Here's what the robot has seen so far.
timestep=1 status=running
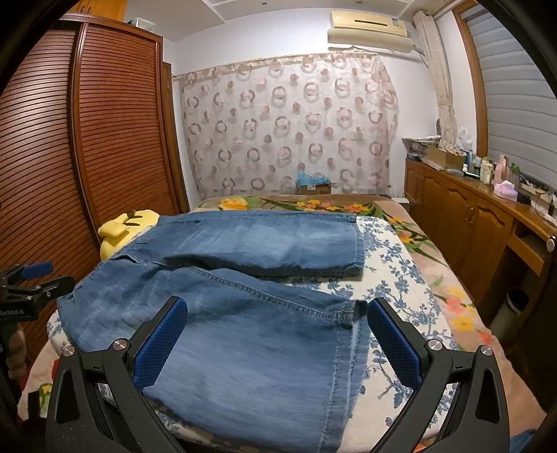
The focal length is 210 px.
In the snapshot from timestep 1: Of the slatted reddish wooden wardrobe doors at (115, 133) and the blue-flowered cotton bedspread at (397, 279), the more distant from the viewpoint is the slatted reddish wooden wardrobe doors.
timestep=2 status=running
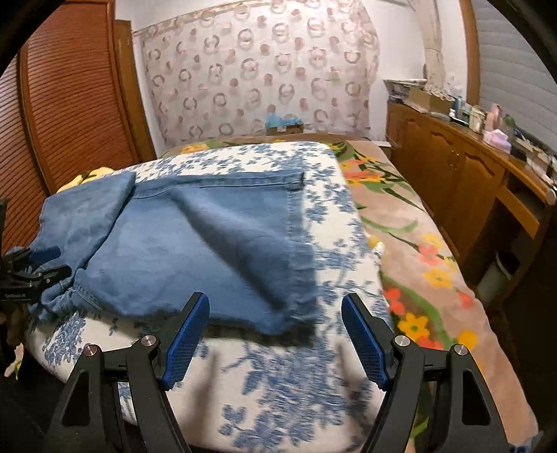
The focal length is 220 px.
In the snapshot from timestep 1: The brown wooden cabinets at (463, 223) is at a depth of 1.028 m.
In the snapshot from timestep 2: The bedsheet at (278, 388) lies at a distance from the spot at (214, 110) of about 2.237 m.
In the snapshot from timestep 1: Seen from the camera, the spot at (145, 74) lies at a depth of 0.868 m.
